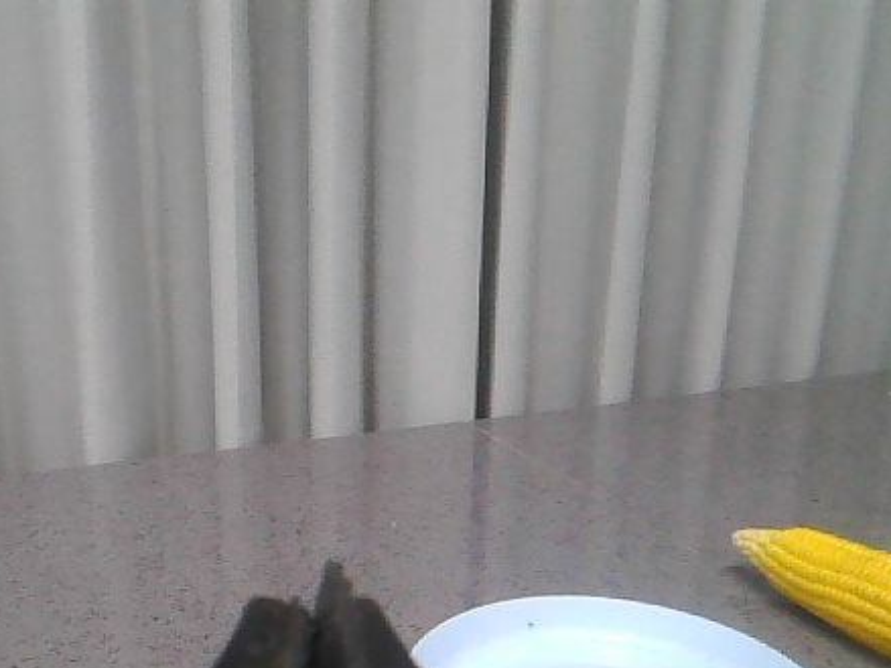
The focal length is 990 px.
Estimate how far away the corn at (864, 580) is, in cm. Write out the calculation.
Actual span ≈ 4.3 cm
Endpoints: (841, 627), (879, 551)
Apparent span = √((879 − 841)² + (627 − 551)²) = 85 px
Distance from the camera = focal length × actual span / apparent span = 990 × 4.3 / 85 = 50.1 cm
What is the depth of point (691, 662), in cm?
48.1
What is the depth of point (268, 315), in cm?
83.6
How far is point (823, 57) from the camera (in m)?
0.922
